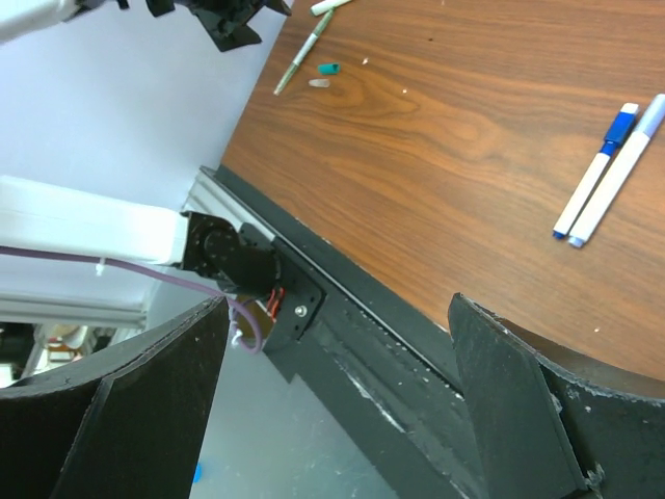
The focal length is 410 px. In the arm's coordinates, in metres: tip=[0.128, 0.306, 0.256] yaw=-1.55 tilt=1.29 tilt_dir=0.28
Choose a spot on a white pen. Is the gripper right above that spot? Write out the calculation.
White pen: at (583, 229)
Going straight down, the gripper lands at: (539, 348)
Error right in the image: about 0.047 m
Error up in the image: about 0.086 m
Image right, in the arm's axes = (cos(yaw), sin(yaw)) = (cos(-1.55), sin(-1.55)) = (0.021, -1.000)
Image up, in the arm's axes = (-sin(yaw), cos(yaw)) = (1.000, 0.021)
Move = error right * image right + error up * image up = 0.047 * (0.021, -1.000) + 0.086 * (1.000, 0.021) = (0.087, -0.045) m
New position = tip + move = (0.128, 0.306) + (0.087, -0.045) = (0.215, 0.261) m
Length of the move = sqrt(0.087^2 + (-0.045)^2) = 0.098 m
Lined up (within 0.02 m)? 0.098 >= 0.02, so no
